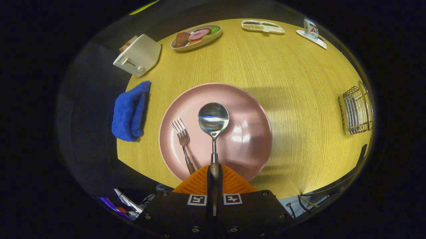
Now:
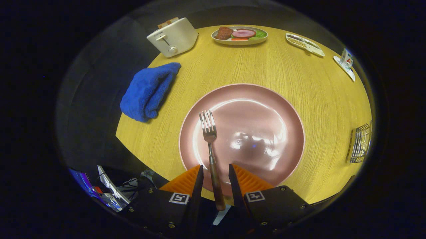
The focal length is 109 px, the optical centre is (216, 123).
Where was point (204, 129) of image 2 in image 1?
[178, 134]
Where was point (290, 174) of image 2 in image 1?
[266, 163]
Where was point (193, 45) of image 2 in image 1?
[158, 59]
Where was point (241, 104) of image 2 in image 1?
[202, 104]
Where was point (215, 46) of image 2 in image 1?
[176, 55]
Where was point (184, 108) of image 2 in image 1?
[161, 120]
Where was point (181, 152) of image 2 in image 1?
[165, 159]
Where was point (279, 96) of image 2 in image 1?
[234, 87]
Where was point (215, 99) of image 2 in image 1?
[179, 106]
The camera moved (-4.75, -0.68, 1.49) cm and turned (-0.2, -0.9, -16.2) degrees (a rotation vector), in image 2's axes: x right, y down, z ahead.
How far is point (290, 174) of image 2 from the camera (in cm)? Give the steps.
Same point in image 1: (266, 163)
Lens distortion: too large to triangulate
Estimated depth ≈ 10.3 cm
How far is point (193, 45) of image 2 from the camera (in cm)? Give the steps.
Same point in image 1: (158, 59)
Lens distortion: too large to triangulate
Estimated depth ≈ 26.6 cm
